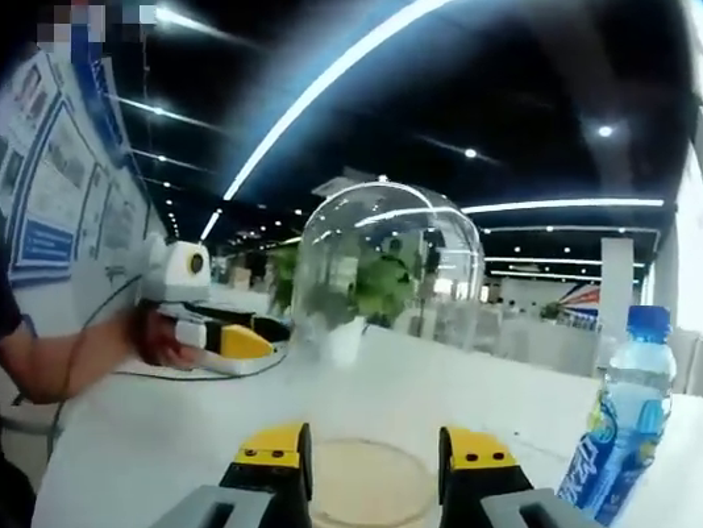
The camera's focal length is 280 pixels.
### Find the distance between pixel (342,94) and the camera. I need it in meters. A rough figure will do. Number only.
2.5

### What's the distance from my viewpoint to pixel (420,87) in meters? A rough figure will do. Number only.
2.2

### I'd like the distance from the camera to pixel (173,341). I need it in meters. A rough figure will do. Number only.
0.2

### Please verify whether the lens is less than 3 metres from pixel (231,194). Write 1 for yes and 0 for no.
0

